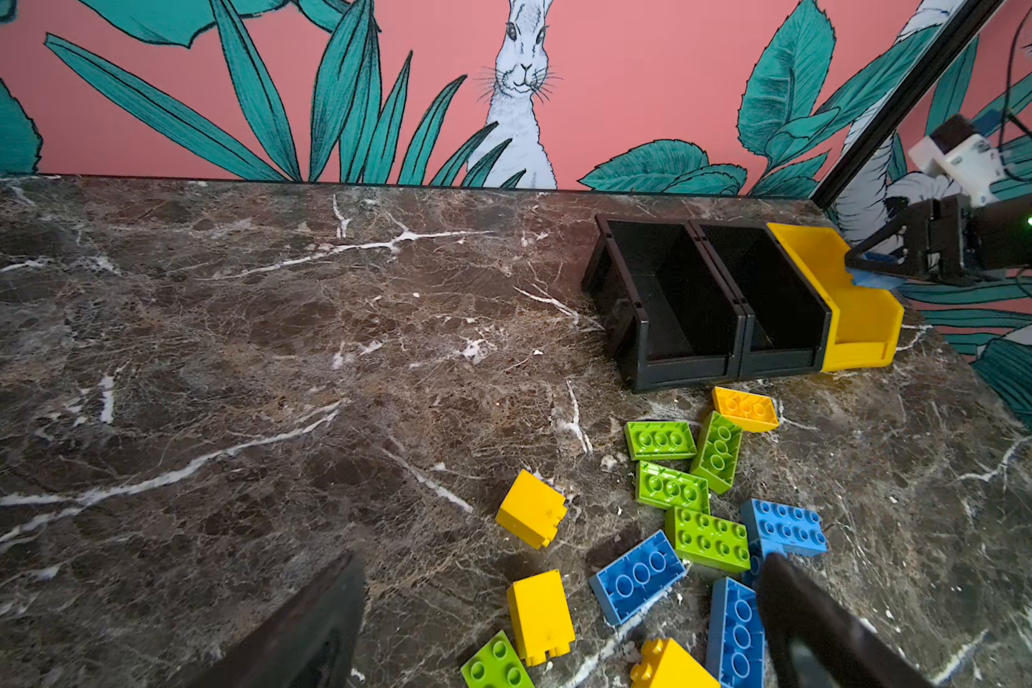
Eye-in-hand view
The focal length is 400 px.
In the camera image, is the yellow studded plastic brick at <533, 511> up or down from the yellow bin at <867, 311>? Down
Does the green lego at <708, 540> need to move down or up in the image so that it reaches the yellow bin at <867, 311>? Up
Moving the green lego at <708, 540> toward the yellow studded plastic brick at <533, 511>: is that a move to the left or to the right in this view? Left
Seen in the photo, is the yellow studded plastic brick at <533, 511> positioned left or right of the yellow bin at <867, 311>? Left
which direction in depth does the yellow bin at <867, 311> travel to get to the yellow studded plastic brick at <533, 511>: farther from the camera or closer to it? Closer
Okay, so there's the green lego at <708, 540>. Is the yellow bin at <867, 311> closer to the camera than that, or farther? Farther
